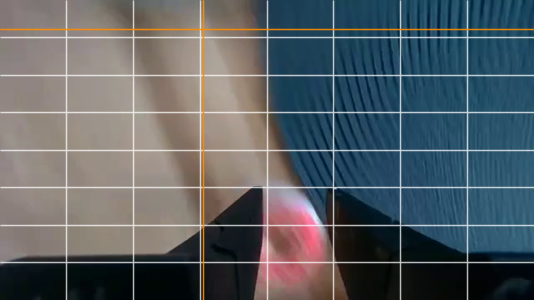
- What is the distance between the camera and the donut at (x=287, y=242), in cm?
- roughly 15.1 cm
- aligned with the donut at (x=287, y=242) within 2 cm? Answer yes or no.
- no
